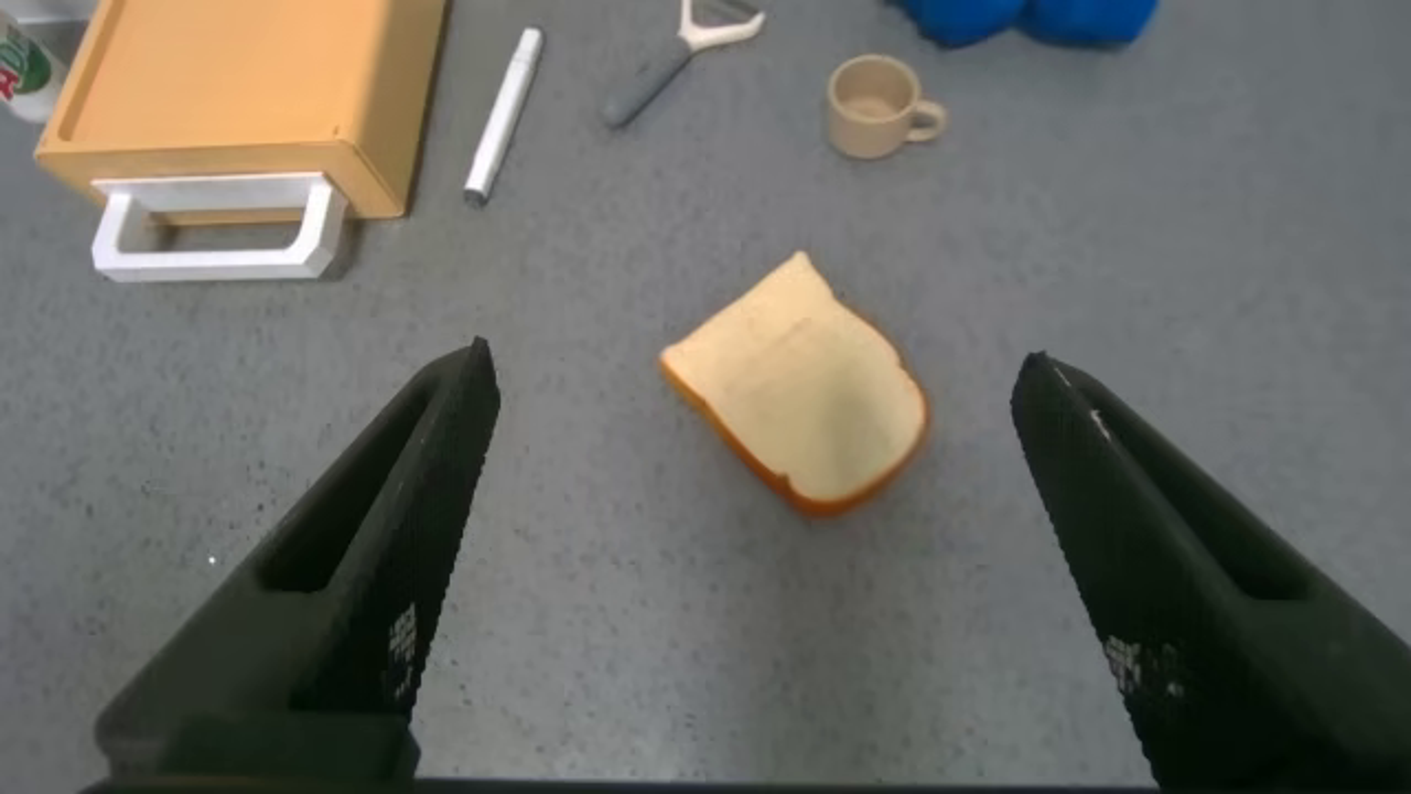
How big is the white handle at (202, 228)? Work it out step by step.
Physical size: about 15.1 cm
Endpoints: (97, 230), (340, 226)
Size in the image = sqrt((340 - 97)^2 + (230 - 226)^2) = 243 px
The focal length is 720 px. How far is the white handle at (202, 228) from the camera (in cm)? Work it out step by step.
Depth = focal length * physical size / size in the image = 720 * 15.1 / 243 = 44.7 cm
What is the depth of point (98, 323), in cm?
46.5
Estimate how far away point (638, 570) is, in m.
0.382
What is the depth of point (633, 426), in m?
0.412
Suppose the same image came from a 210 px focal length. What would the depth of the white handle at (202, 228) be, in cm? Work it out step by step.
Depth = focal length * physical size / size in the image = 210 * 15.1 / 243 = 13.0 cm
